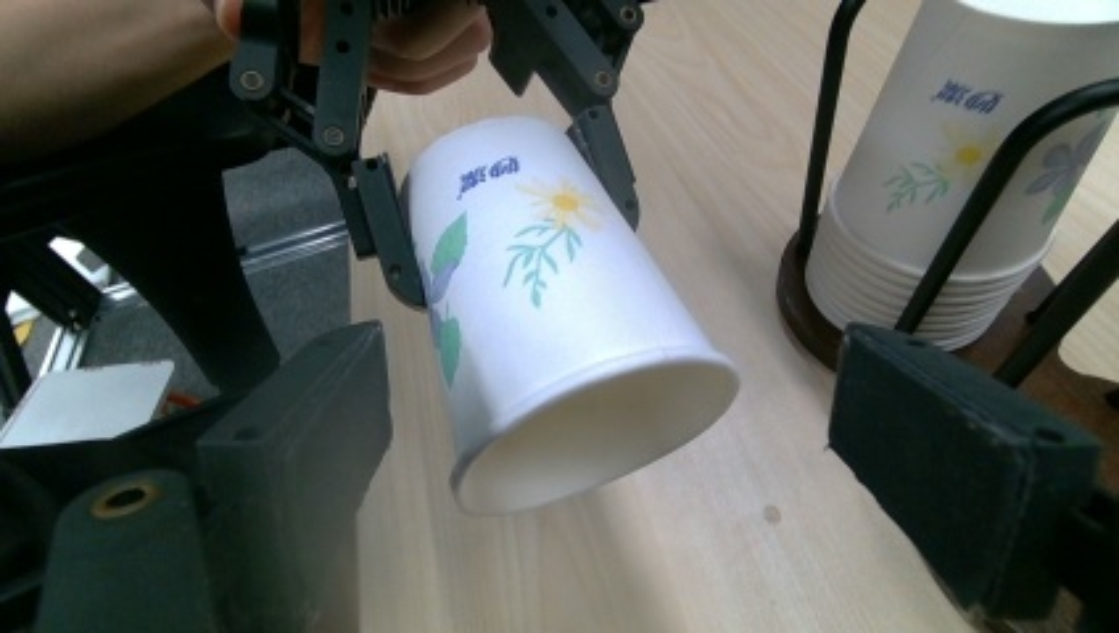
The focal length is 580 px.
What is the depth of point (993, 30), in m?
0.142
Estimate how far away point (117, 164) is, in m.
0.324
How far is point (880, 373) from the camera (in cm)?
8.3
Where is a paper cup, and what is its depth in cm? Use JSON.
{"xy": [589, 378], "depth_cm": 9.4}
